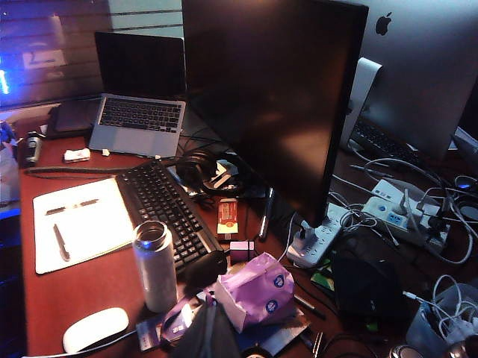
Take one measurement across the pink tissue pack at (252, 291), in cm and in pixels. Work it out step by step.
Real size ≈ 10.9 cm
Endpoints: (240, 269), (269, 321)
Size in pixels = √((269 - 240)² + (321 - 269)²) = 60 px
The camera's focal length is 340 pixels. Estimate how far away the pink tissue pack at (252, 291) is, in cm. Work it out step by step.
Distance = focal length · real size / size in pixels = 340 · 10.9 / 60 = 61.8 cm
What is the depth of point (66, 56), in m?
1.357
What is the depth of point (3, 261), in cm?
107.0
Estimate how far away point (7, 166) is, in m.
1.203
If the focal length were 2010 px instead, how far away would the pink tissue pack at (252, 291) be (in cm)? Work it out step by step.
Distance = focal length · real size / size in pixels = 2010 · 10.9 / 60 = 365.1 cm
